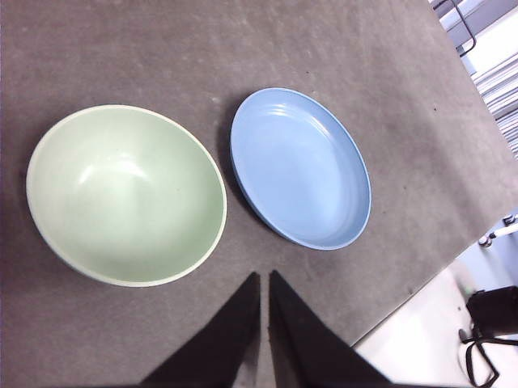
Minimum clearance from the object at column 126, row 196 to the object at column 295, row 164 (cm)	3.9
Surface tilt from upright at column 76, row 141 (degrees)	23
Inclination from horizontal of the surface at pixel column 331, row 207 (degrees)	7
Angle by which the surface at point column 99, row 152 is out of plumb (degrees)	34
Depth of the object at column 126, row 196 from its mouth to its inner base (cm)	5.0
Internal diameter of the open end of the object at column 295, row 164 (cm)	19.0
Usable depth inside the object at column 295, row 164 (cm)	2.1
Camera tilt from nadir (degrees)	41
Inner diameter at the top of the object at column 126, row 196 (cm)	12.9
